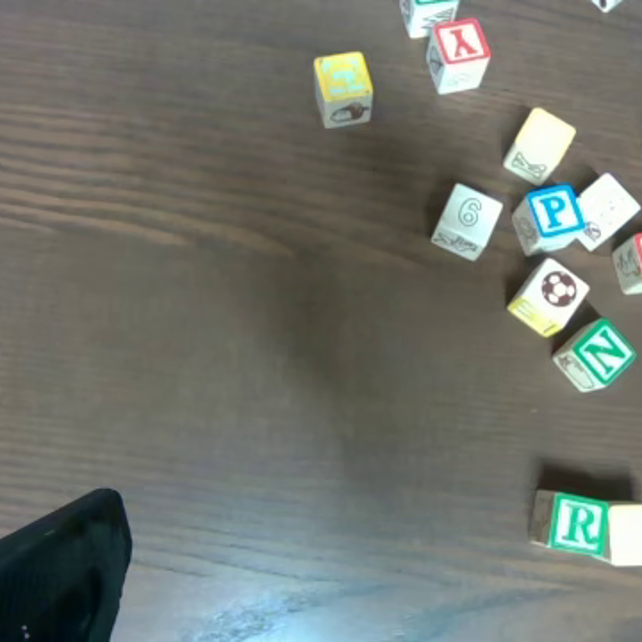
Hooking the white cube at (469,214) and towing it leftward across the picture would take it which way, away from the centre or toward the centre?
toward the centre
Is this statement false or true: the white cube at (469,214) is not to the left of the yellow-faced cube at (343,82)?
true
